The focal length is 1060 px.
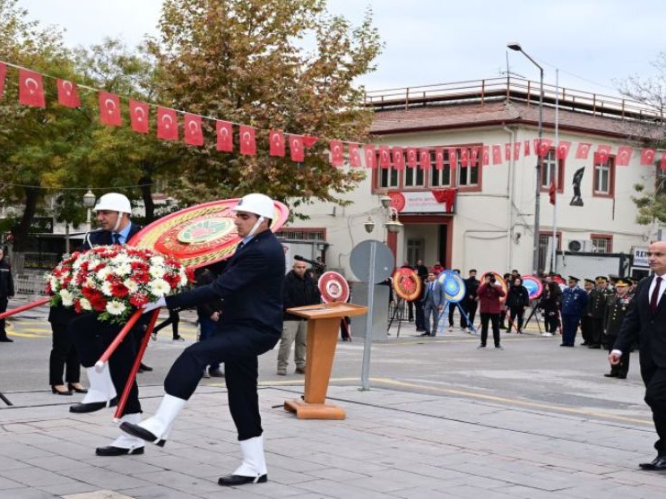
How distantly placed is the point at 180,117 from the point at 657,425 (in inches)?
987

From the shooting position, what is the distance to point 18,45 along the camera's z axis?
40.4 meters

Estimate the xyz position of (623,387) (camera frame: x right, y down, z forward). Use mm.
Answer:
(4494, 2136, 16412)

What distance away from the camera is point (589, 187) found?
135 ft

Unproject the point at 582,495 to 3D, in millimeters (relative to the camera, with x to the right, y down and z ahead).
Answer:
(1701, 1683, 7237)

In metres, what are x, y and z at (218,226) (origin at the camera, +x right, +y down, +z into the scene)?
(-0.90, -0.18, 8.26)

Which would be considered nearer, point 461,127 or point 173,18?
point 173,18

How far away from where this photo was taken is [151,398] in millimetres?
11565

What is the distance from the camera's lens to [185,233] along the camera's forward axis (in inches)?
325

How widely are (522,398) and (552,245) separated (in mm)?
25486

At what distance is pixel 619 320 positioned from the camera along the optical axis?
885 inches

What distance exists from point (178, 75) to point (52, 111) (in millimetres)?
10576

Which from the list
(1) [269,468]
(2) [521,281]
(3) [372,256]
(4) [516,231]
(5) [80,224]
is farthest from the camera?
(5) [80,224]

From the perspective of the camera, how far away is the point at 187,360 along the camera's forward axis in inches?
273

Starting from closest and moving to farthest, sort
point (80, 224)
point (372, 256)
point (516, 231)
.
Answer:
point (372, 256) < point (516, 231) < point (80, 224)

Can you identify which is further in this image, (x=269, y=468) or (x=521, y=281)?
(x=521, y=281)

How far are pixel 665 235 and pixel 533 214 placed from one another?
7.34 m

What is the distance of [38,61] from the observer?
4080 centimetres

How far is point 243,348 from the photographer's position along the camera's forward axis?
7050mm

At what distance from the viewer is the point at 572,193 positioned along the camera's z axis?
40641mm

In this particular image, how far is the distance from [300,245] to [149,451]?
3203 cm

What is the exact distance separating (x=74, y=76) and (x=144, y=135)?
20.8ft

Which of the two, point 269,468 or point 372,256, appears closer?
point 269,468
